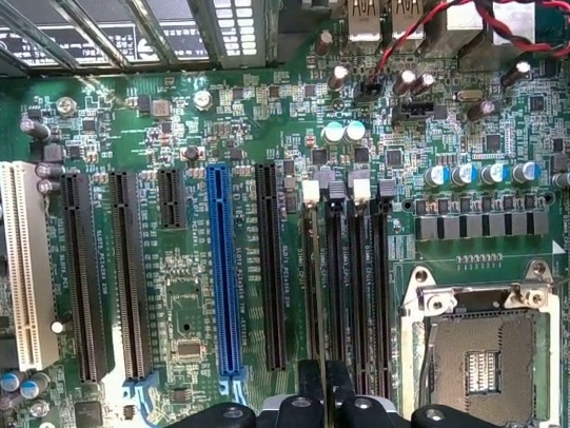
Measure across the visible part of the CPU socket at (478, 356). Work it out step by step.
True size ≈ 7.7 cm
Endpoints: (401, 360), (560, 352)
Size in the image = sqrt((560 - 401)^2 + (360 - 352)^2) = 159 px
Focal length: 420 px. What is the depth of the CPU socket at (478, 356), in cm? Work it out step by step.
Distance = focal length * true size / size in the image = 420 * 7.7 / 159 = 20.3 cm
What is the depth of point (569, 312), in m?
0.196
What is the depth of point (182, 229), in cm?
18.4
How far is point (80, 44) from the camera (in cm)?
17.8
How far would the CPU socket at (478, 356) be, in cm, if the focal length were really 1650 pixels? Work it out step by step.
Distance = focal length * true size / size in the image = 1650 * 7.7 / 159 = 79.9 cm
